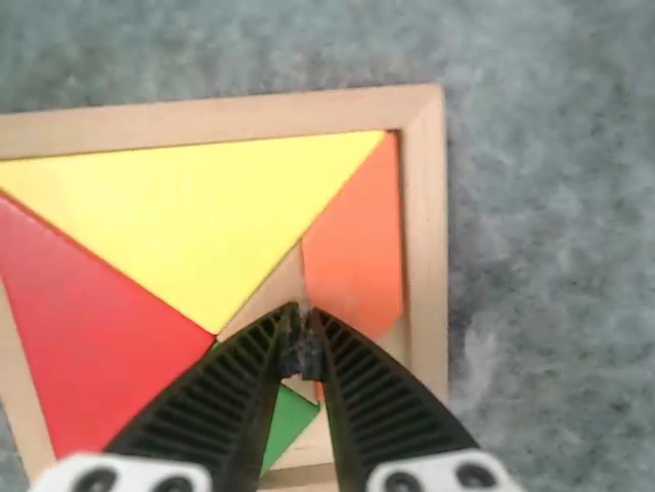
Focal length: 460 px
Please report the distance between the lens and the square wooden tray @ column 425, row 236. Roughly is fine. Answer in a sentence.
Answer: The range from the camera to the square wooden tray @ column 425, row 236 is 13 cm.
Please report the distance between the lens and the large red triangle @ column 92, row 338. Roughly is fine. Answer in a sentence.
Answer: The range from the camera to the large red triangle @ column 92, row 338 is 13 cm.
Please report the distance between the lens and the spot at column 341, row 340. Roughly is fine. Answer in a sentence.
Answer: The range from the camera to the spot at column 341, row 340 is 12 cm.
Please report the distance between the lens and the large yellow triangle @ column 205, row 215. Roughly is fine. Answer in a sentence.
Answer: The range from the camera to the large yellow triangle @ column 205, row 215 is 12 cm.
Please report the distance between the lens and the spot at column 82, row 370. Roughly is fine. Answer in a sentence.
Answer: The range from the camera to the spot at column 82, row 370 is 13 cm.
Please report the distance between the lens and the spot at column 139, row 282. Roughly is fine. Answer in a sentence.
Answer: The range from the camera to the spot at column 139, row 282 is 12 cm.
